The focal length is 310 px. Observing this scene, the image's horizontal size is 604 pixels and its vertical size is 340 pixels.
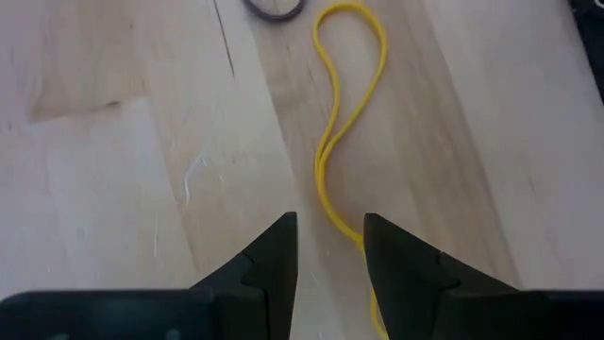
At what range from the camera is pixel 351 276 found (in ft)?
0.40

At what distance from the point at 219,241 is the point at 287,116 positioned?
55mm

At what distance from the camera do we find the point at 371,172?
0.12m

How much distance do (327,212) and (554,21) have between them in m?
0.13

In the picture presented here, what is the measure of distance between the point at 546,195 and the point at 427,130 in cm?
6.0

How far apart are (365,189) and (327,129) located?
2.9 centimetres

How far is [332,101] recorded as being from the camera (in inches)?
4.90

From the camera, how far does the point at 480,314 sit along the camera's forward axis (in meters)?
0.05

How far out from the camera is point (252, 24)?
123mm

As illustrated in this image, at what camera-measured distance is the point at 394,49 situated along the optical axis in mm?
128

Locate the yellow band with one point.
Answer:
(332, 142)

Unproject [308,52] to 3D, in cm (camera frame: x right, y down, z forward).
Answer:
(0.1, -4.9, 12.5)

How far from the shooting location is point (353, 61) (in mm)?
126

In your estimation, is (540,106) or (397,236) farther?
(540,106)

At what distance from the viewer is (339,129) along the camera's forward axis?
124 millimetres

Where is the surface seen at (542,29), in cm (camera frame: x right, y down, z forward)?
(10.6, -6.4, 13.5)

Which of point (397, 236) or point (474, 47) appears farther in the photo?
point (474, 47)
